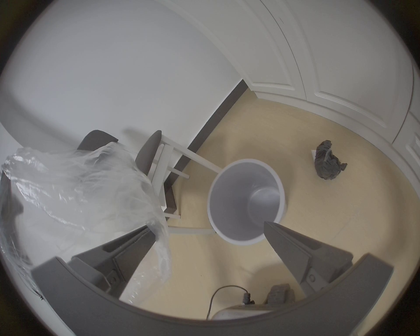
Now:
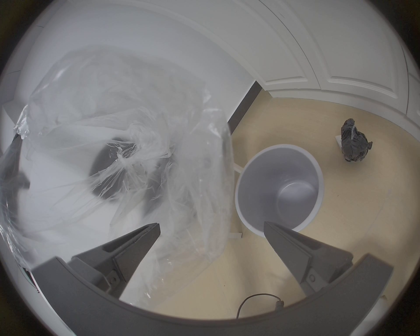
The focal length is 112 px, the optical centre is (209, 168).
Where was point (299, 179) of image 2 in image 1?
[270, 186]
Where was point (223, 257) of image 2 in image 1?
[199, 250]
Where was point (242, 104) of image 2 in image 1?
[226, 101]
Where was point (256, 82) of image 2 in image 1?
[243, 80]
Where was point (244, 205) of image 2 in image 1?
[215, 210]
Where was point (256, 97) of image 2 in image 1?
[242, 95]
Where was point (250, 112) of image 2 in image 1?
[233, 110]
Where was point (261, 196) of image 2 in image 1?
[232, 200]
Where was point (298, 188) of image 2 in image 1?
[268, 193]
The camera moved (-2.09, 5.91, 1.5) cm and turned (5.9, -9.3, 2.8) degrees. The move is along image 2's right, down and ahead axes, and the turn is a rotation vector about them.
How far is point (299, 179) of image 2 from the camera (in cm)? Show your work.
Same point in image 1: (270, 186)
Lens distortion: too large to triangulate
Estimated depth ~ 35.6 cm
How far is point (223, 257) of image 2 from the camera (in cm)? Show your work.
Same point in image 1: (199, 250)
Lens distortion: too large to triangulate
Estimated depth ~ 51.6 cm
